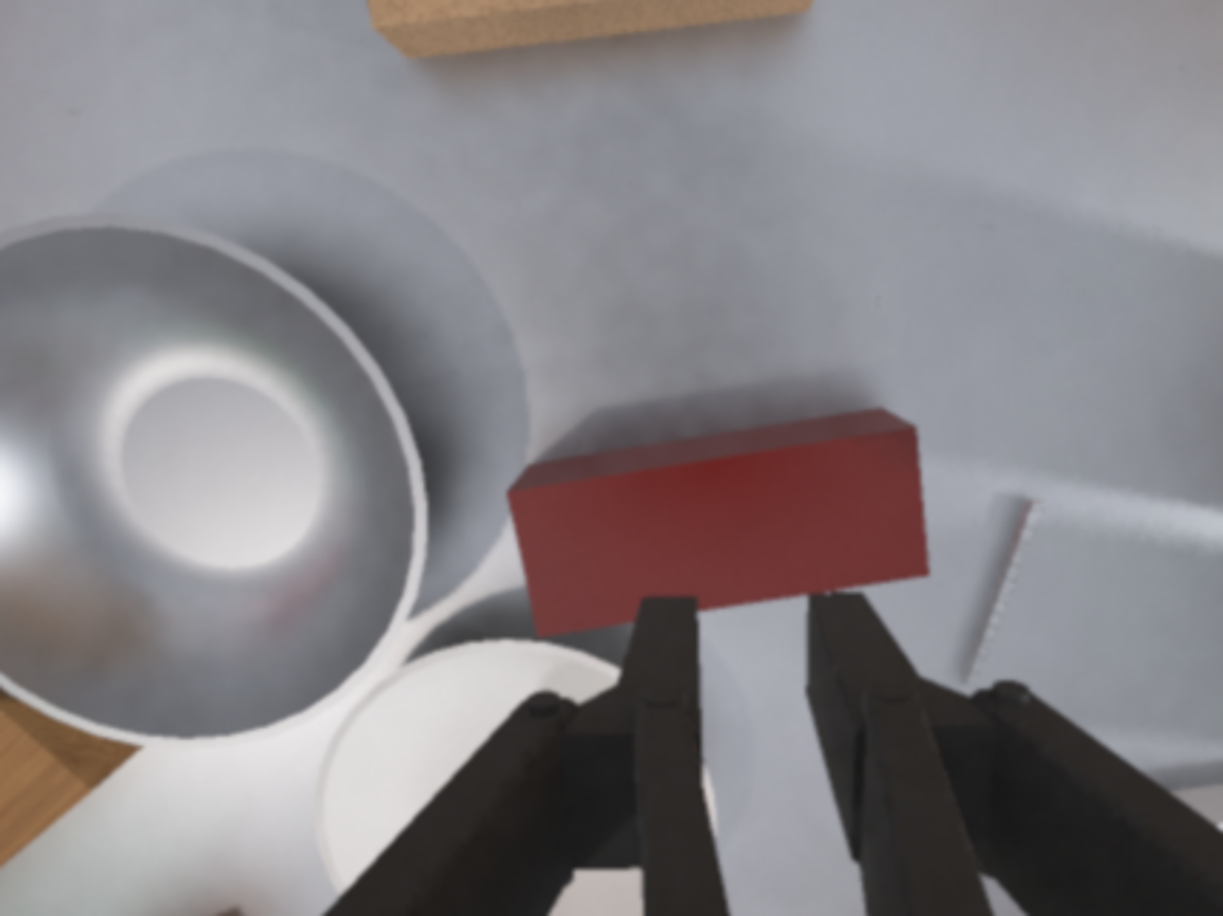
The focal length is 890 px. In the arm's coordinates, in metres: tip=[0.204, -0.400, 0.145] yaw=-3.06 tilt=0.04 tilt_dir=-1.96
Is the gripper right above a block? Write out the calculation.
Block: at (721, 519)
Spot straight below the gripper: (725, 531)
Error right in the image ≈ -0.002 m
Error up in the image ≈ 0.003 m
Image right, in the arm's axes = (cos(yaw), sin(yaw)) = (cos(-3.06), sin(-3.06)) = (-0.997, -0.082)
Image up, in the arm's axes = (-sin(yaw), cos(yaw)) = (0.082, -0.997)
Move = error right · image right + error up · image up = -0.002 · (-0.997, -0.082) + 0.003 · (0.082, -0.997) = (0.002, -0.003) m
Target = tip + move = (0.204, -0.400) + (0.002, -0.003) = (0.206, -0.403) m
Length of the move = √(0.002² + (-0.003)²) = 0.004 m
Lined up (within 0.02 m)? 0.004 < 0.02, so yes
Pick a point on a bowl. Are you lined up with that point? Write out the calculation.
Bowl: at (174, 485)
Spot straight below the gripper: (725, 531)
Error right in the image ≈ -0.160 m
Error up in the image ≈ 0.009 m
Image right, in the arm's axes = (cos(yaw), sin(yaw)) = (cos(-3.06), sin(-3.06)) = (-0.997, -0.082)
Image up, in the arm's axes = (-sin(yaw), cos(yaw)) = (0.082, -0.997)
Move = error right · image right + error up · image up = -0.160 · (-0.997, -0.082) + 0.009 · (0.082, -0.997) = (0.160, 0.004) m
Target = tip + move = (0.204, -0.400) + (0.160, 0.004) = (0.364, -0.396) m
Length of the move = √(0.160² + 0.004²) = 0.160 m
Lined up (within 0.02 m)? 0.160 ≥ 0.02, so no
